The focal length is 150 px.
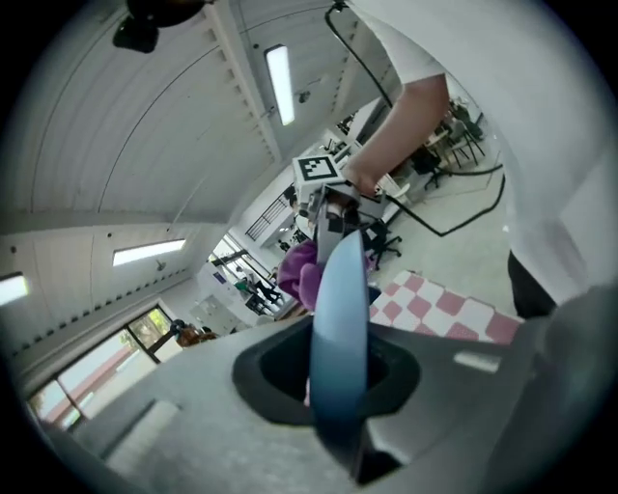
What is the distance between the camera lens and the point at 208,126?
1227 millimetres

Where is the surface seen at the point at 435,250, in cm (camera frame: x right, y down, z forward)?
(151.4, 5.4, 154.2)

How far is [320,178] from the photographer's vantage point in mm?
202

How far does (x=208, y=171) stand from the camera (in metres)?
1.81

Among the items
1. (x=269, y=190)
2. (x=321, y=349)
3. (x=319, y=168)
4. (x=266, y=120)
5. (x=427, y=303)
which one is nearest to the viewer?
(x=321, y=349)

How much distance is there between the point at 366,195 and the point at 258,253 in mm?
6926

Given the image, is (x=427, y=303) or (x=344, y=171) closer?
(x=344, y=171)

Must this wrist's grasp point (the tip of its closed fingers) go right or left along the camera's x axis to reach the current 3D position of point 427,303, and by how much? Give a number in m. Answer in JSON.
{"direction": "right", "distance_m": 0.389}

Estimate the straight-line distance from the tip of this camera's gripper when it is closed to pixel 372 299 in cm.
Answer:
81.1

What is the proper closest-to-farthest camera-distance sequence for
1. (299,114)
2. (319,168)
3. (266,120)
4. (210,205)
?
(319,168), (266,120), (299,114), (210,205)

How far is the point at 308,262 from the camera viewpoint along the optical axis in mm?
199

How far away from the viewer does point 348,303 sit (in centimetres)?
7.4

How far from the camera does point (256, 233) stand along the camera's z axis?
645.6 cm

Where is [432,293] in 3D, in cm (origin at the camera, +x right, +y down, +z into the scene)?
(42.7, 17.5, 43.5)

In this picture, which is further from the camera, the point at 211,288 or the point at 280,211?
the point at 280,211

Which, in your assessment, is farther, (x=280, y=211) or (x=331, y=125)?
(x=280, y=211)

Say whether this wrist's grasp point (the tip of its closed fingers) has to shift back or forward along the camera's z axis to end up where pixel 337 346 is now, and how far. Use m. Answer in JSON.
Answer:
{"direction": "back", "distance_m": 0.041}

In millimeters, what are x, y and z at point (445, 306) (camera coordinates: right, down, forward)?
(423, 196, 359)

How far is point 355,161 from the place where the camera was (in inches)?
9.19

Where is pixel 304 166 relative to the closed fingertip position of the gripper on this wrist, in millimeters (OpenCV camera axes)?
(-25, -179, 101)

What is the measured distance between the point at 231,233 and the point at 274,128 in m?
5.58

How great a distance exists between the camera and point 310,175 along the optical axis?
20.4 cm

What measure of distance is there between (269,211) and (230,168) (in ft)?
13.25

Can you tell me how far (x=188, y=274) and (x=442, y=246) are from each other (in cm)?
557.6

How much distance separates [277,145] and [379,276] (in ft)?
9.86

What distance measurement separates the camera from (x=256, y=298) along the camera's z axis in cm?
459.3

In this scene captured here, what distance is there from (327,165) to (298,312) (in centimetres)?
320.4
